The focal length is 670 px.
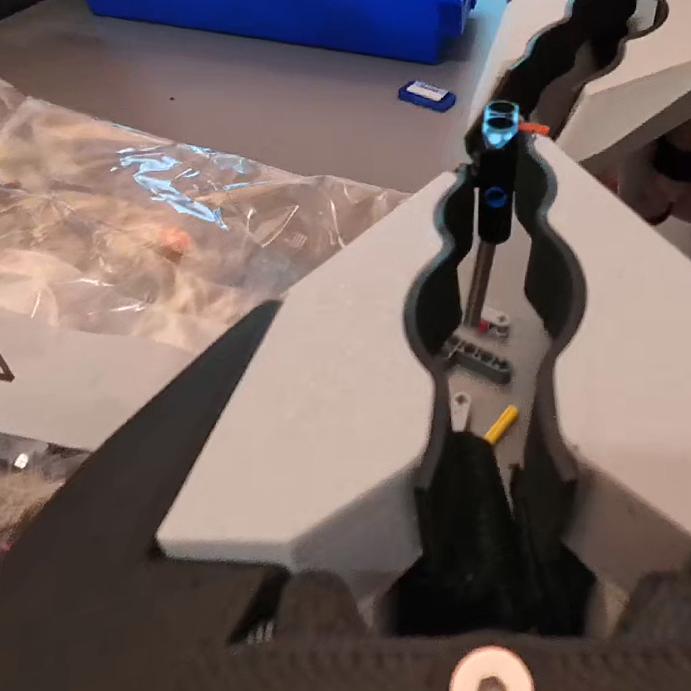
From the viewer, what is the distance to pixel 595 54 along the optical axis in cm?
18.6

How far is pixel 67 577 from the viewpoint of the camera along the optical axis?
0.072 meters

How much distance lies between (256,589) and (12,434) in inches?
7.33

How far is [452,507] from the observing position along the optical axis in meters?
0.128

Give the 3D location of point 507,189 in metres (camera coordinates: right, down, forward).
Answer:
(0.034, -0.033, 0.132)

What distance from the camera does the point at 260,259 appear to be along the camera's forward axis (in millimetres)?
304

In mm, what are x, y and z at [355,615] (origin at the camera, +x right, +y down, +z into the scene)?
(2, 22, 63)

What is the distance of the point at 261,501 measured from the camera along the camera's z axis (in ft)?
0.243

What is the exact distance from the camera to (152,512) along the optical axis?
0.075 meters

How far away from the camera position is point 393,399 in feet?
0.265

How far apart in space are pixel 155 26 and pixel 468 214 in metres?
0.481

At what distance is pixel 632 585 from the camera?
70 millimetres

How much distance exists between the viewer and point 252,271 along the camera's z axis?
0.305 m

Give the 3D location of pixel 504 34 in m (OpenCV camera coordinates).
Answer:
(0.043, -0.085, 0.165)
